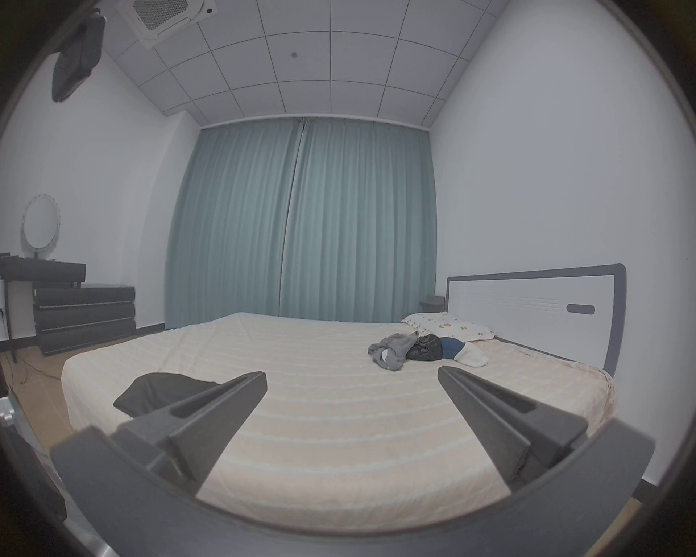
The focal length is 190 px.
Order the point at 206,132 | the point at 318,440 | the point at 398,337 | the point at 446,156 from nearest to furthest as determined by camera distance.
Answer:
the point at 318,440
the point at 398,337
the point at 446,156
the point at 206,132

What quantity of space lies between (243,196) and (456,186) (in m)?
2.313

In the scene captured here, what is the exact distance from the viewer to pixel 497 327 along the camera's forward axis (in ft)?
3.371

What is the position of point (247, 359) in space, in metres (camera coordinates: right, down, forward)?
(-0.402, 0.320, 0.663)

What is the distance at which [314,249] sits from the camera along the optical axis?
76.47 inches

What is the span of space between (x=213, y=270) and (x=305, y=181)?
146.7cm

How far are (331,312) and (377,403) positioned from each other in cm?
149.4

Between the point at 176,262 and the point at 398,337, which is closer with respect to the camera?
the point at 398,337

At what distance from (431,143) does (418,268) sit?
67.29 inches

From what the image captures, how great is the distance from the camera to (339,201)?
6.463 feet

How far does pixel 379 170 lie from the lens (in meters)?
2.006

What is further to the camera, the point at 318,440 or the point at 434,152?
the point at 434,152

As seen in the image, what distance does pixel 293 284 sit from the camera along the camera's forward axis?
192.4 cm

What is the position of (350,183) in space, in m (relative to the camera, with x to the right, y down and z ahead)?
(0.035, -1.077, 1.983)

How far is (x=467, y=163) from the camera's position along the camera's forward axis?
4.486 ft

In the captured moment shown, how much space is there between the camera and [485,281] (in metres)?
1.189

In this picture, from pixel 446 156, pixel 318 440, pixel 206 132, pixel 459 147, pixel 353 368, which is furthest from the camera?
pixel 206 132

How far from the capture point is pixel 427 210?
2.032 meters

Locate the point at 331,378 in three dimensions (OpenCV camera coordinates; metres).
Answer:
(-0.057, 0.342, 0.602)

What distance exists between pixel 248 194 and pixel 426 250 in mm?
2146

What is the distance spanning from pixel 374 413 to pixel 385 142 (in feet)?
8.679

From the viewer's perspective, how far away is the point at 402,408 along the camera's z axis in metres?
0.438

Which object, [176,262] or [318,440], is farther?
[176,262]
